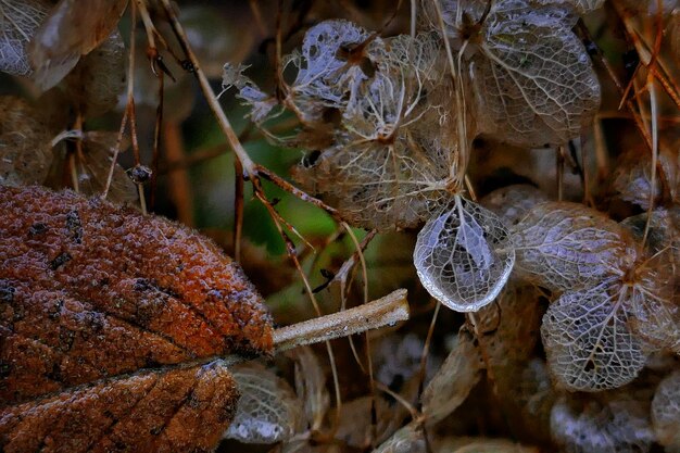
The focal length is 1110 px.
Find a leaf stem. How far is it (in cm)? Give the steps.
Position in the image: (344, 322)
Edge pixels: (274, 342), (407, 303)
Apparent span = √((407 - 274)² + (342 - 303)²) = 139 px
Actual span ≈ 1.9 cm
Distance from the camera = focal length × actual span / apparent span = 1110 × 1.9 / 139 = 15.2 cm
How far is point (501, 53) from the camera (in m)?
0.15
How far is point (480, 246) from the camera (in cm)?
15.1
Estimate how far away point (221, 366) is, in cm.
14.9
